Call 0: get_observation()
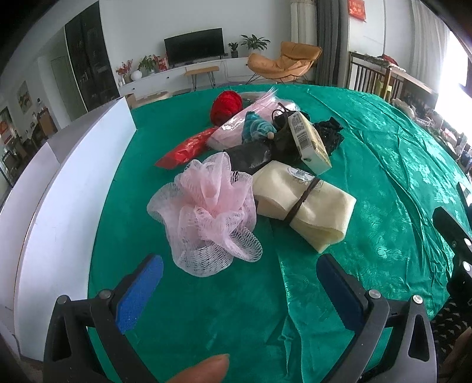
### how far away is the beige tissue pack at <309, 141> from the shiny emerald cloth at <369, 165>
13.6 cm.

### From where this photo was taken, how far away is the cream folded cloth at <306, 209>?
16.8 cm.

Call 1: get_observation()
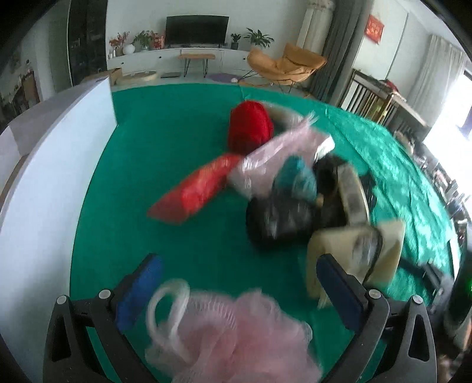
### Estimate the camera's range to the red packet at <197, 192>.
15.7 cm.

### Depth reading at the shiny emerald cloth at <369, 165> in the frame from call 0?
23.6 cm.

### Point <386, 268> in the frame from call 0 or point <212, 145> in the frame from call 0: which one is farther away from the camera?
Point <212, 145> in the frame from call 0.

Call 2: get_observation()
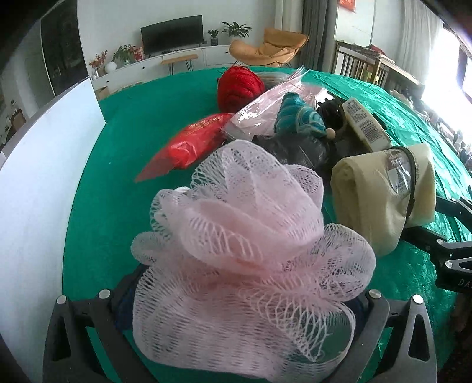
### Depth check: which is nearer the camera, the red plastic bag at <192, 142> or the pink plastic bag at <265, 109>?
The red plastic bag.

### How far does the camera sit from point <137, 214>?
13.0 cm.

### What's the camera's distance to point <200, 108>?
23.4 cm.

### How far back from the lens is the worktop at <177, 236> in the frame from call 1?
16.2 cm.

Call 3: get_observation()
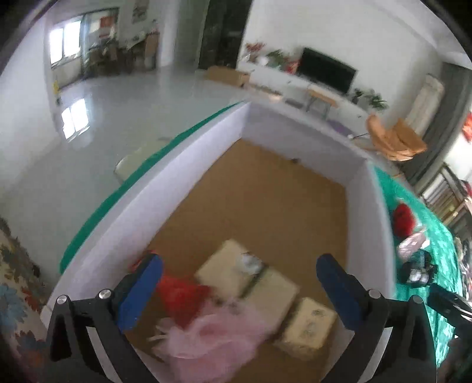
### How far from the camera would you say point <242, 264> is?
18.3 cm.

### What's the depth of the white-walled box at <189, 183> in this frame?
25.4 cm.

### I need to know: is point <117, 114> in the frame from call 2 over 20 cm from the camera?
Yes.

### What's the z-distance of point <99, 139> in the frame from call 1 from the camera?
19.5 cm.

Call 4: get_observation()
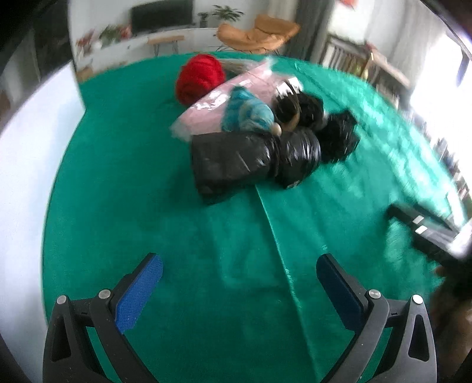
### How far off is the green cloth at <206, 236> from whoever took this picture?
12.2 cm.

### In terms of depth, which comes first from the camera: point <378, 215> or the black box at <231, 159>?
The black box at <231, 159>.

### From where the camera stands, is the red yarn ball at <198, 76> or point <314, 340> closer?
Point <314, 340>.

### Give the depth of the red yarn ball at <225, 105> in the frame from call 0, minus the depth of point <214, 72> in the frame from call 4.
12.2 cm.

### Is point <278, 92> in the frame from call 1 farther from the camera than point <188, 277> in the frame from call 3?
Yes.

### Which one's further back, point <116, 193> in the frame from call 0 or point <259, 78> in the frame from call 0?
Point <259, 78> in the frame from call 0.

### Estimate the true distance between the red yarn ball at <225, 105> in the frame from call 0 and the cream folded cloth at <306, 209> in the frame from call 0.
23.5 cm.

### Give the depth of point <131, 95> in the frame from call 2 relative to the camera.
31.4 cm.

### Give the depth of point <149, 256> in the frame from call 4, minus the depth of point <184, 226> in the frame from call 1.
-7.3 cm.

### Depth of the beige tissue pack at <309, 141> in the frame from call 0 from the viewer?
19.4 cm.

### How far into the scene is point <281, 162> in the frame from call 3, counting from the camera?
36.1 cm.

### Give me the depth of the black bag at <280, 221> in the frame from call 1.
14.7 cm.

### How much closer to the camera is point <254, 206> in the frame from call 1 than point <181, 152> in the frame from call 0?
9.7 cm.

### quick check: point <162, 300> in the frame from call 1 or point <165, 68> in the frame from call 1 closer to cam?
Point <162, 300> in the frame from call 1.

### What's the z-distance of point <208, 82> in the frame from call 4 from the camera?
16.8 cm.

